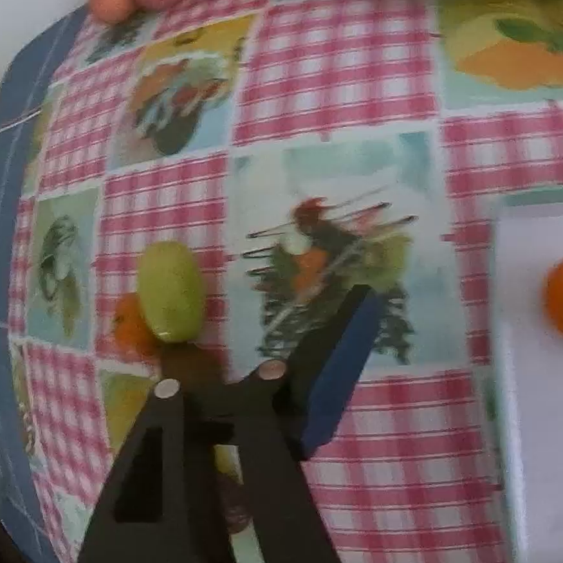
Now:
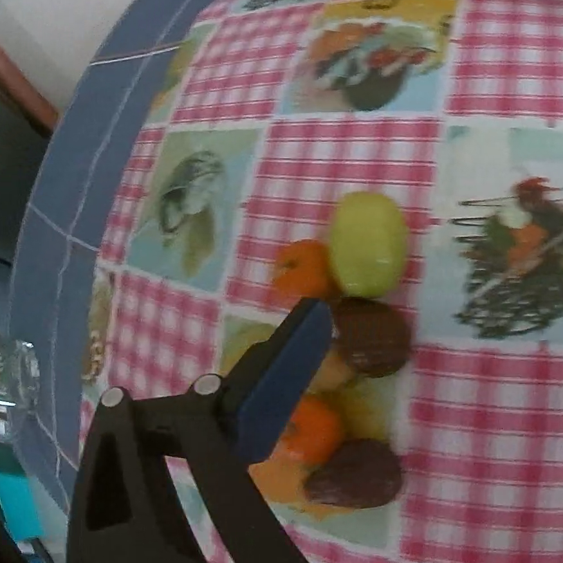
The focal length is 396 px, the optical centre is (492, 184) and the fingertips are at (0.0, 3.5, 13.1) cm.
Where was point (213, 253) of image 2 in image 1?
[81, 314]
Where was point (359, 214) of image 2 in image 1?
[156, 264]
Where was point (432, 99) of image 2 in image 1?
[222, 132]
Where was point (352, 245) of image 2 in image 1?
[155, 295]
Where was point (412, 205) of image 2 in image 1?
[211, 244]
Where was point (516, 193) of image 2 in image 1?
[295, 218]
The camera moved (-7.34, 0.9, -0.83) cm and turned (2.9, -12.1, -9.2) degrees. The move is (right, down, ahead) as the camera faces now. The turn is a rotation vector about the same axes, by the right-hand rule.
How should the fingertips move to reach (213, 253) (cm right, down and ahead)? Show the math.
Match in image 1: (81, 314)
Lens distortion: too large to triangulate
Depth by eye ~ 19.9 cm
Right of the camera ~ -17.3 cm
Down from the camera ~ 4.3 cm
From the fingertips = (right, down, depth) - fingertips = (-17.3, 4.3, 19.9) - (0.0, 3.5, 13.1) = (-17.3, 0.8, 6.8) cm
Would closing now pinch that exact spot? no
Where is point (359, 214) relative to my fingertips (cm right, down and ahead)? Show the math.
Match in image 1: (156, 264)
Lens distortion: too large to triangulate
Depth by eye ~ 16.9 cm
Right of the camera ~ -5.9 cm
Down from the camera ~ 1.3 cm
From the fingertips = (right, down, depth) - fingertips = (-5.9, 1.3, 16.9) - (0.0, 3.5, 13.1) = (-5.9, -2.2, 3.8) cm
Would closing now pinch that exact spot? no
